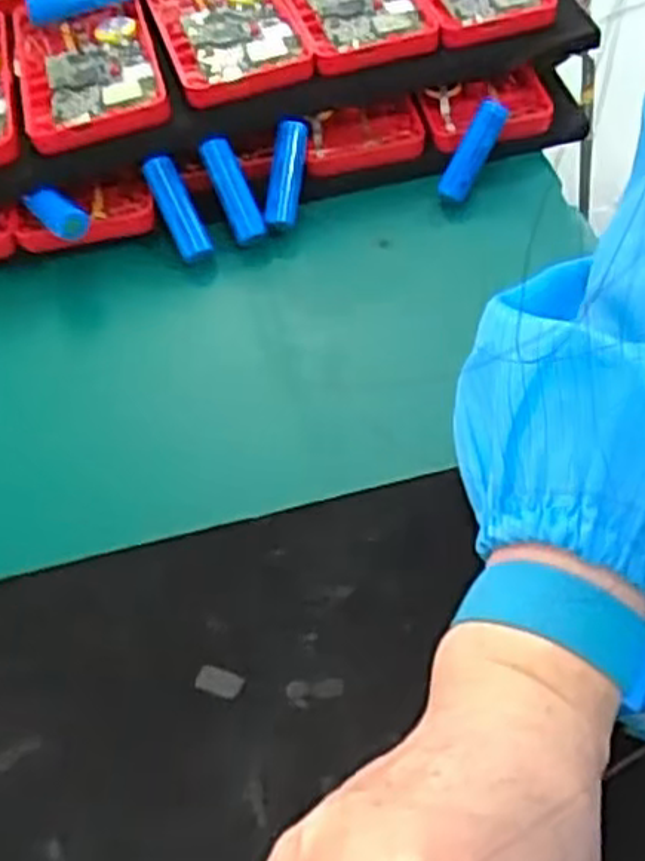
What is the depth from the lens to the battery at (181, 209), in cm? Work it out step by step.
Edge pixels: (153, 157), (200, 260)
Real size parallel to the image plane ≈ 5.2 cm
Size in the image = √((200 - 153)² + (260 - 157)²) = 113 px
Focal length ≈ 970 px
Depth = focal length × real size / size in the image = 970 × 5.2 / 113 = 44.6 cm
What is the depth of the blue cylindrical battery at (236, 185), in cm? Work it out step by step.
Edge pixels: (209, 139), (254, 242)
Real size parallel to the image plane ≈ 5.1 cm
Size in the image = √((254 - 209)² + (242 - 139)²) = 112 px
Depth = focal length × real size / size in the image = 970 × 5.1 / 112 = 44.2 cm
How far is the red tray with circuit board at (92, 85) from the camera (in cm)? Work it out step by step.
Edge pixels: (21, 6), (44, 155)
Real size parallel to the image plane ≈ 7.1 cm
Size in the image = √((44 - 21)² + (155 - 6)²) = 151 px
Depth = focal length × real size / size in the image = 970 × 7.1 / 151 = 45.6 cm
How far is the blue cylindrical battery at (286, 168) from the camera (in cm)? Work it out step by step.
Edge pixels: (295, 120), (278, 230)
Real size parallel to the image plane ≈ 5.2 cm
Size in the image = √((295 - 278)² + (230 - 120)²) = 111 px
Depth = focal length × real size / size in the image = 970 × 5.2 / 111 = 45.4 cm
